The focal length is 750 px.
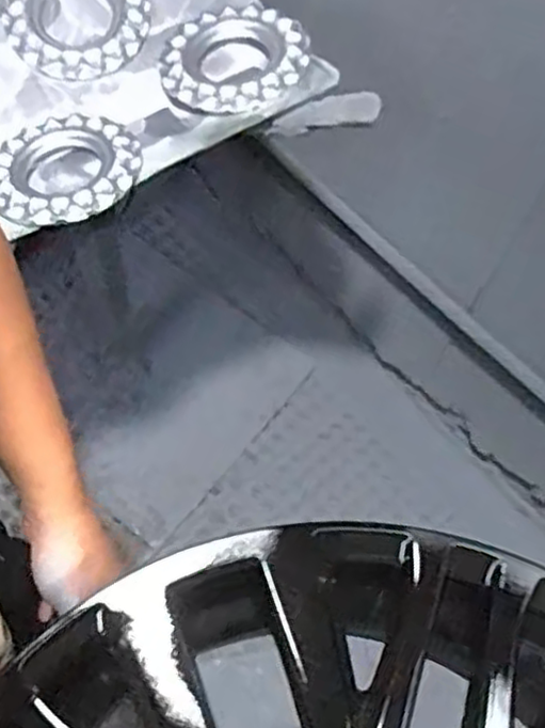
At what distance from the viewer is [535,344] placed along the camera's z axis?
1160 millimetres

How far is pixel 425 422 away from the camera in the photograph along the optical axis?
1496mm

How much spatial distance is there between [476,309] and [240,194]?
599 millimetres

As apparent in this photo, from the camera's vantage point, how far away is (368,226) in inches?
51.16

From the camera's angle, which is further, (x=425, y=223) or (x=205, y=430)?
(x=205, y=430)

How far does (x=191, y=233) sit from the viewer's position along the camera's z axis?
1661mm

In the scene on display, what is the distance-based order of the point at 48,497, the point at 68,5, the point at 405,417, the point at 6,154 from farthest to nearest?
the point at 405,417 > the point at 68,5 > the point at 6,154 > the point at 48,497

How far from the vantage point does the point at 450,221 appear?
120.7cm

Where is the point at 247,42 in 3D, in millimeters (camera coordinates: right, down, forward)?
(-31, -368, 907)

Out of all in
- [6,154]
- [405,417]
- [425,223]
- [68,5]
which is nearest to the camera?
[6,154]

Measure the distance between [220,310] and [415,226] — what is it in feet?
1.71

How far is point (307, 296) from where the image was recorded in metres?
1.61

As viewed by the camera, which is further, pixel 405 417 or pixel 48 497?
pixel 405 417

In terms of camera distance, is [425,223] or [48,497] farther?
[425,223]

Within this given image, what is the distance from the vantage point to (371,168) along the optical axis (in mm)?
1272

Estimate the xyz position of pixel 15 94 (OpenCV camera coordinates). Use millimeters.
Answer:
(-292, -304, 861)

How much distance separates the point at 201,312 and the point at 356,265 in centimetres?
36.9

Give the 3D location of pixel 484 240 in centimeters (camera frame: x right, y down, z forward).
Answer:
(31.3, -18.0, 117.2)

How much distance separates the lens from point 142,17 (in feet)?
3.00

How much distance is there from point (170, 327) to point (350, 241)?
0.43m

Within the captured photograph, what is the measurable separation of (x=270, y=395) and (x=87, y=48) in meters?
0.82

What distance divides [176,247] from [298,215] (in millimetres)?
307

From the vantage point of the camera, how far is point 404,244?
126.5 centimetres
